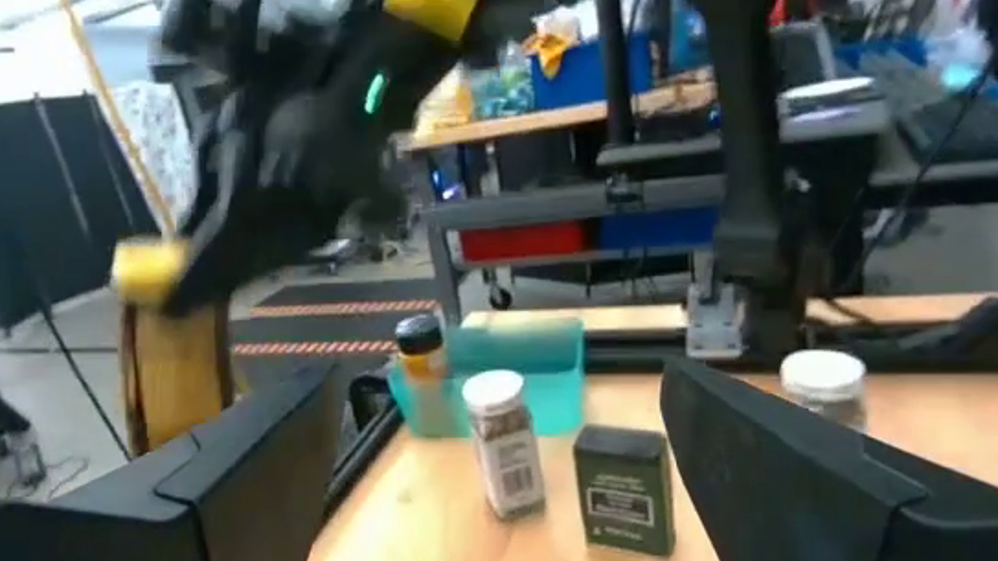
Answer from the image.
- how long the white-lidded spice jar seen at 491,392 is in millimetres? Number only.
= 110
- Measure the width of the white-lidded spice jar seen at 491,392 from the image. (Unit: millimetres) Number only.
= 45
